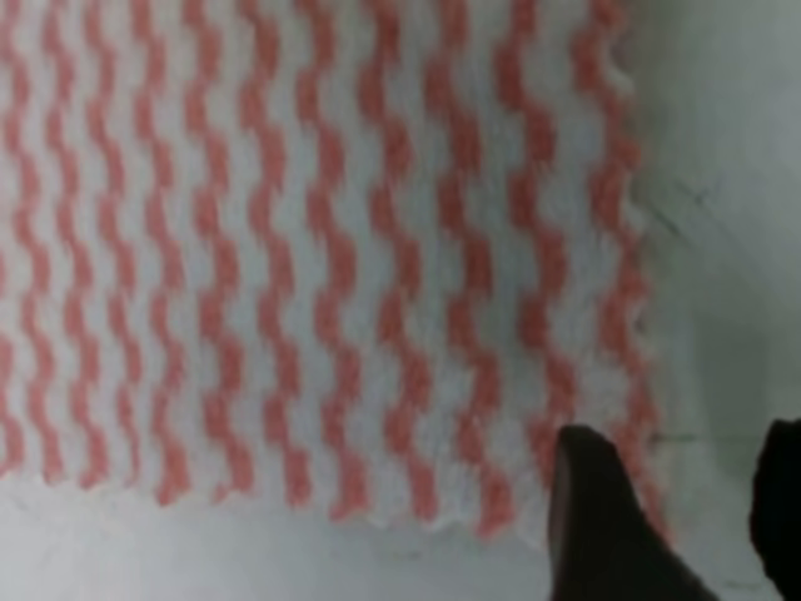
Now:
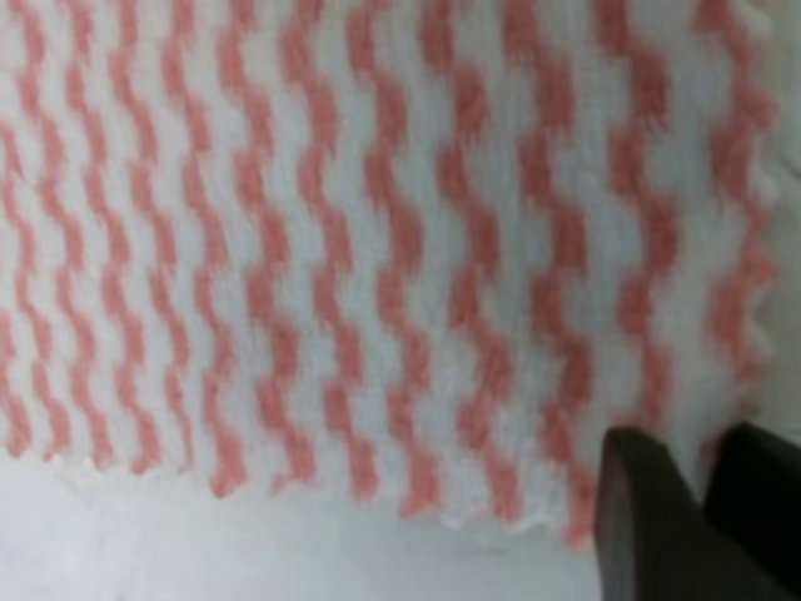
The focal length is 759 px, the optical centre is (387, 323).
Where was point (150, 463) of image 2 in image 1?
[98, 477]
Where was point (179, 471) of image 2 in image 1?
[125, 484]
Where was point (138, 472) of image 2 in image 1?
[86, 486]
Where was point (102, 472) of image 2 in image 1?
[52, 488]
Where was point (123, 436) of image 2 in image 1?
[74, 451]
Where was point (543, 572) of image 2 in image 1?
[457, 572]
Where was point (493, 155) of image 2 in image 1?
[417, 194]
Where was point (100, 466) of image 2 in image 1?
[50, 481]
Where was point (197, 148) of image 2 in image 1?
[160, 184]
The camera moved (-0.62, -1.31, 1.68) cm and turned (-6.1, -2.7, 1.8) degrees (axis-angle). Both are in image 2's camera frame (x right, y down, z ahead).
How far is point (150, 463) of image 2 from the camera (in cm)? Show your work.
Match in image 1: (98, 477)
Lens distortion: small
Corrected for the turn = (98, 477) rotated by (6.1, 2.7, -1.8) degrees = (146, 401)
Parallax in y = 401 - 463 = -62 px
Pixels from centre = 401 - 323 = 78 px
Depth = (focal length · move down - pixels from centre · move ahead) / parallax = (759 · (-1.31) - 78 · 1.68) / (-62) = (-994.29 - 131.04) / (-62) = -1125.33 / (-62) = 18.2 cm
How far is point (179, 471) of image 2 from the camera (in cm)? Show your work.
Match in image 1: (125, 484)
Lens distortion: small
Corrected for the turn = (125, 484) rotated by (6.1, 2.7, -1.8) degrees = (172, 407)
Parallax in y = 407 - 471 = -64 px
Pixels from centre = 407 - 323 = 84 px
Depth = (focal length · move down - pixels from centre · move ahead) / parallax = (759 · (-1.31) - 84 · 1.68) / (-64) = (-994.29 - 141.12) / (-64) = -1135.41 / (-64) = 17.7 cm
